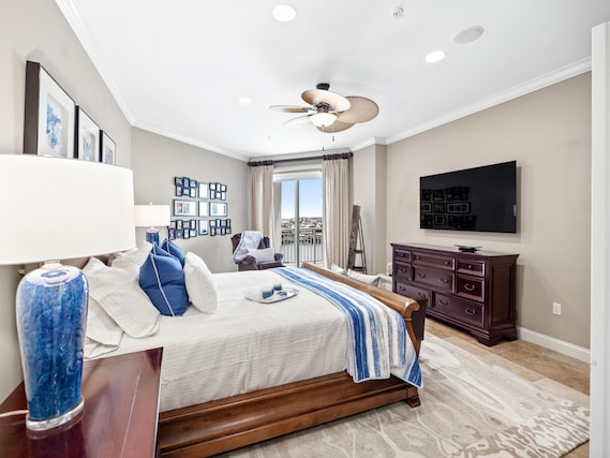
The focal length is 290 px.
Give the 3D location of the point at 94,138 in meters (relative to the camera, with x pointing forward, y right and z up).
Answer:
(2.46, -1.77, 0.76)

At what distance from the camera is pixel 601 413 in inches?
44.4

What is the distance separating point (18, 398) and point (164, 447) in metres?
0.73

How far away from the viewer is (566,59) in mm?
2535

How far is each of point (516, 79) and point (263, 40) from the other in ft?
8.25

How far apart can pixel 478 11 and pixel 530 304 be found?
2.75m

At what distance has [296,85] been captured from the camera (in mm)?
2998

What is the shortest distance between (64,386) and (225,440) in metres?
0.99

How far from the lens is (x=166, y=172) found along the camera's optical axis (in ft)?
15.1

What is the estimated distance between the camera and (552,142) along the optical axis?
2.83 m

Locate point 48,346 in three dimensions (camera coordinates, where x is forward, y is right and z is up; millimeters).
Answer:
(807, -707, -326)

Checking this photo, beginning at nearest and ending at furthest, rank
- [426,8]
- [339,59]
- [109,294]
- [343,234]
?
[109,294] < [426,8] < [339,59] < [343,234]

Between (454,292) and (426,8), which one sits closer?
(426,8)

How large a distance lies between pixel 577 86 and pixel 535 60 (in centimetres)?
48

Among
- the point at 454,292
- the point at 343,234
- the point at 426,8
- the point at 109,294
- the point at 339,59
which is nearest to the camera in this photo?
the point at 109,294

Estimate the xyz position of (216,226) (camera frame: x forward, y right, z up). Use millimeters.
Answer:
(5613, -1711, 41)

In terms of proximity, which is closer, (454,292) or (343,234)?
(454,292)

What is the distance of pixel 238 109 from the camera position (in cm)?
367

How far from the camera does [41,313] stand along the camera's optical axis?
31.1 inches

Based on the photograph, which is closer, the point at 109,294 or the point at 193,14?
the point at 109,294

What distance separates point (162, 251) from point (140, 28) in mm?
1636

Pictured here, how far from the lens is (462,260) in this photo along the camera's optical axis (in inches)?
125

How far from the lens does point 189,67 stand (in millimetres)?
2666
